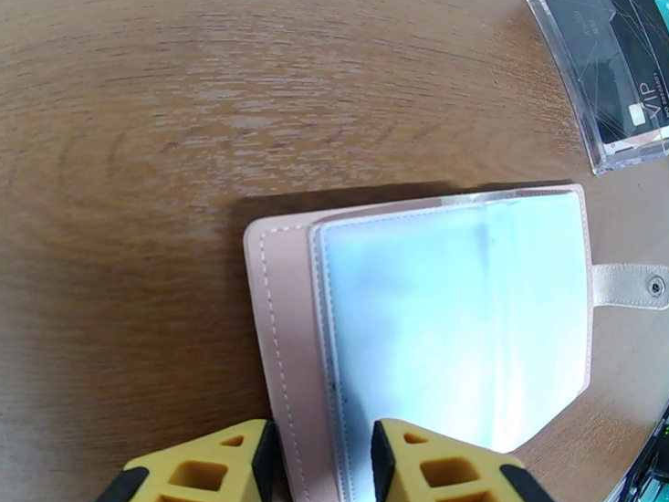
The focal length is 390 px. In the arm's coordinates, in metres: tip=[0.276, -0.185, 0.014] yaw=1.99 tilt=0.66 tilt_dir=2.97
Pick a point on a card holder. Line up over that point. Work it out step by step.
Card holder: at (419, 317)
Spot straight below the gripper: (341, 427)
Error right in the image ≈ 0.022 m
Error up in the image ≈ 0.027 m
Image right, in the arm's axes = (cos(yaw), sin(yaw)) = (cos(1.99), sin(1.99)) = (-0.407, 0.913)
Image up, in the arm's axes = (-sin(yaw), cos(yaw)) = (-0.913, -0.407)
Move = error right × image right + error up × image up = 0.022 × (-0.407, 0.913) + 0.027 × (-0.913, -0.407) = (-0.034, 0.009) m
Goal = tip + move = (0.276, -0.185) + (-0.034, 0.009) = (0.242, -0.176) m
Length of the move = √((-0.034)² + 0.009²) = 0.035 m
Lined up to begin with (within 0.02 m)? 0.035 ≥ 0.02, so no
